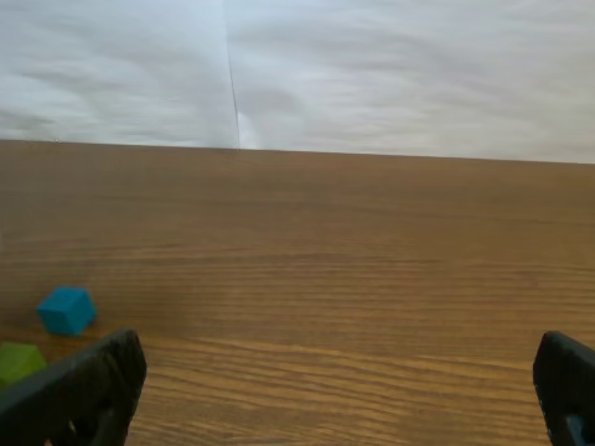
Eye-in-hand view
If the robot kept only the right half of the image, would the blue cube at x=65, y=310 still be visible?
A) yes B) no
B
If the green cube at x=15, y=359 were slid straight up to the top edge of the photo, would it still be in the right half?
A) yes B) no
B
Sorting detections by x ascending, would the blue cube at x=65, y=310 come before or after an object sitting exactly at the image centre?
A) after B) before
B
